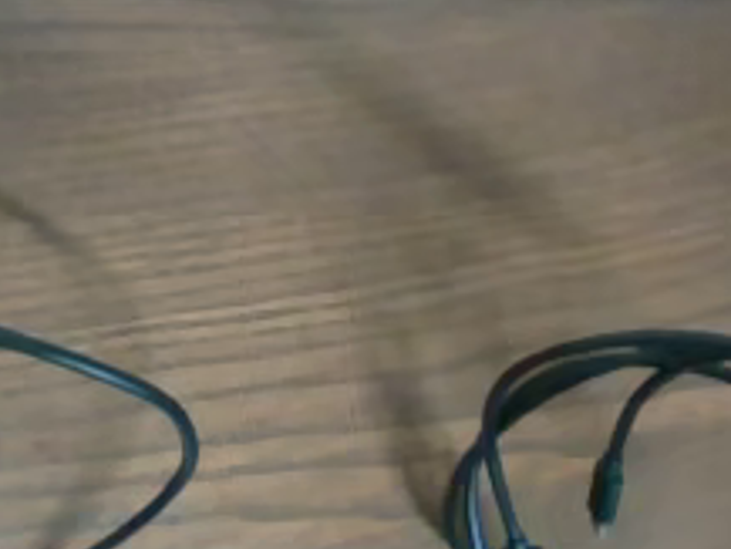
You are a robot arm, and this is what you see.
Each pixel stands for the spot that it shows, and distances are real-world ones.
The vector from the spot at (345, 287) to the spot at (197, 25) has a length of 11cm.
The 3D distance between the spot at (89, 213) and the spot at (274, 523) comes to 13cm.
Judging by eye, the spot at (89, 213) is 38cm from the camera.
